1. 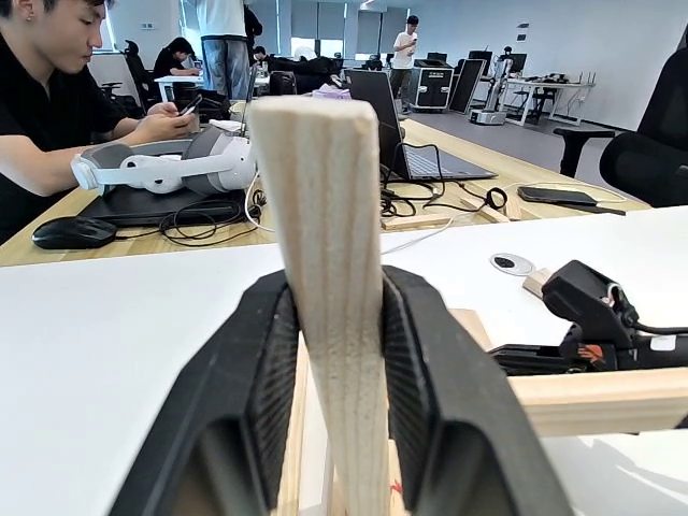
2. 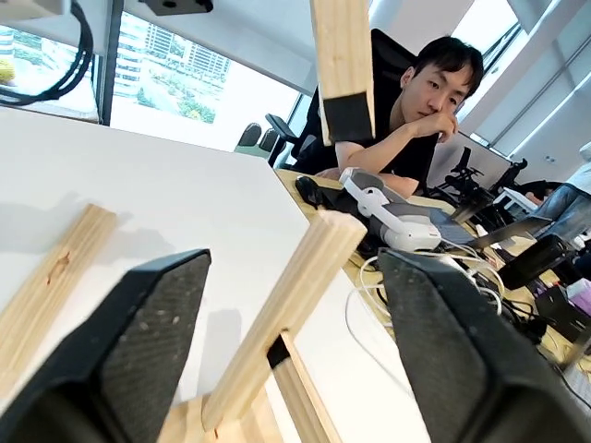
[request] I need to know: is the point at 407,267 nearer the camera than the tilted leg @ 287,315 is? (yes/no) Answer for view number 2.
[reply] Yes.
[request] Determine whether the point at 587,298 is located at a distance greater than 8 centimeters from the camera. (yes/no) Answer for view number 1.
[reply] Yes.
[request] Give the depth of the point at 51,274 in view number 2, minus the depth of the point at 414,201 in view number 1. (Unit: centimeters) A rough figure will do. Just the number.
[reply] -27
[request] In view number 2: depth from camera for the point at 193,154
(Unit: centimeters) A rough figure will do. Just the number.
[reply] 60
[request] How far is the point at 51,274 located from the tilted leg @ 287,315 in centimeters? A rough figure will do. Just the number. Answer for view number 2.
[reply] 27
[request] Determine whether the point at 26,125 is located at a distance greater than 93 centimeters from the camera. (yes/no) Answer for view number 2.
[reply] No.
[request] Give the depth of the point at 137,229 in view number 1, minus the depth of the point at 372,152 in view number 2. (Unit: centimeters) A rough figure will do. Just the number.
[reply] -41
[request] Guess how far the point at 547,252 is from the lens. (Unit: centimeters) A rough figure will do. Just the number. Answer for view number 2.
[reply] 87
